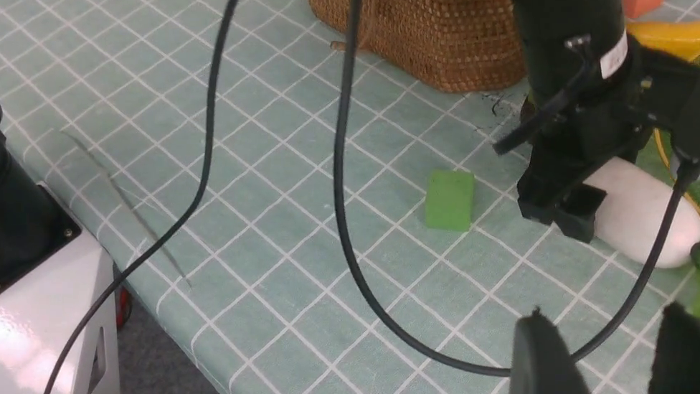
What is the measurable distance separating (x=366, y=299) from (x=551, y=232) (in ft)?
0.50

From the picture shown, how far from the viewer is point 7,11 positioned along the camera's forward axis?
0.79 meters

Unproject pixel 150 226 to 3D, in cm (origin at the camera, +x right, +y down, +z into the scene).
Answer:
(-17.2, 2.5, 56.1)

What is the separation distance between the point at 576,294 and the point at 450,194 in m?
0.12

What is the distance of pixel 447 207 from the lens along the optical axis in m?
0.50

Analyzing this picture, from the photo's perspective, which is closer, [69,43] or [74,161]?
[74,161]

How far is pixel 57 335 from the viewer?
520mm

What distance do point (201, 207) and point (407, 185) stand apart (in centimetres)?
17.9

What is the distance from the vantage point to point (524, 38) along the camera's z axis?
343 mm

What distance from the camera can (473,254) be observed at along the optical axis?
0.50 meters

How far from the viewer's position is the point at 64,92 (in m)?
0.69

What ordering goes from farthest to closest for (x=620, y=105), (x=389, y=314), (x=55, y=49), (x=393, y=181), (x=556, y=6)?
(x=55, y=49) → (x=393, y=181) → (x=389, y=314) → (x=620, y=105) → (x=556, y=6)

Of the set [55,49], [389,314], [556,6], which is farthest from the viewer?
[55,49]

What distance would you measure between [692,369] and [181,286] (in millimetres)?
468

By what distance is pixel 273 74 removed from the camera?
65.5 cm

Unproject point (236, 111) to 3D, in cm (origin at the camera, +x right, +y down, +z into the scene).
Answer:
(-11.0, -8.3, 63.3)

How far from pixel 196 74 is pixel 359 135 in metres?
0.20

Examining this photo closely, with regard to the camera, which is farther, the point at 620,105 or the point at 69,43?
the point at 69,43

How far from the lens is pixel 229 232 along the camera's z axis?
546mm

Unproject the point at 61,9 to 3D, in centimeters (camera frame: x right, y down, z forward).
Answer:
(-34.2, -22.2, 78.0)

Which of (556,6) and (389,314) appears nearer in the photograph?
(556,6)

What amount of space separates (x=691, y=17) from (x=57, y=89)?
2.092 feet

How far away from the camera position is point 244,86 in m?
0.65
